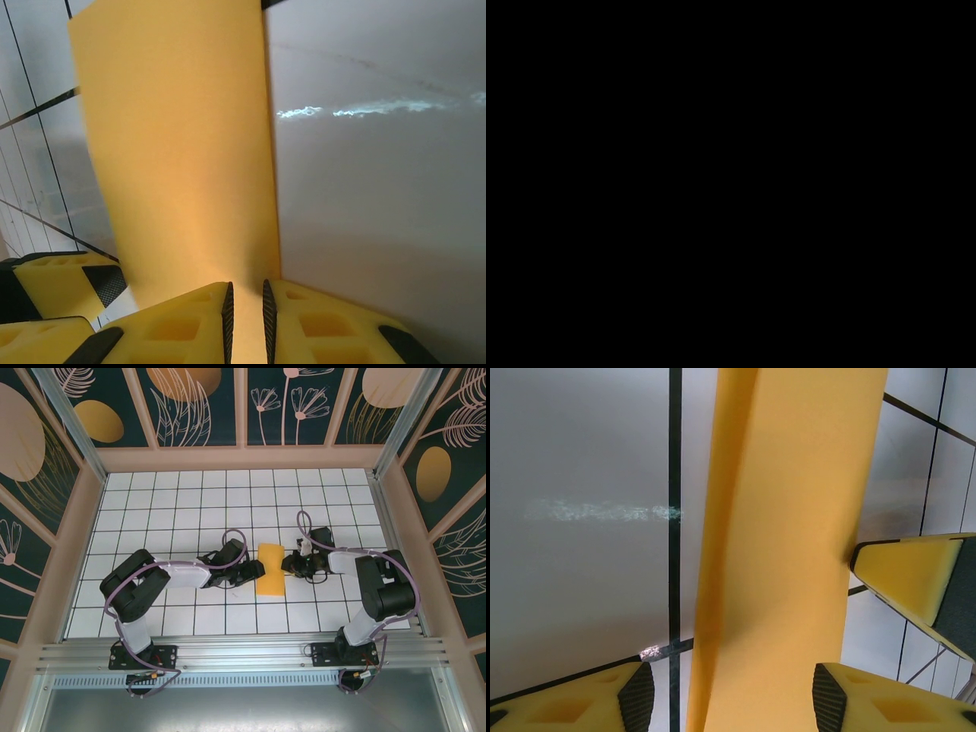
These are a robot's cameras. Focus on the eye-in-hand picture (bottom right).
> If the jaws kept going straight ahead, would they pass within 1 centimetre of the paper at x=786, y=551?
no
> Estimate how much forward motion is left before the fingertips come level with the paper at x=786, y=551. Report lengths in cm. Write numbers in words.
four centimetres
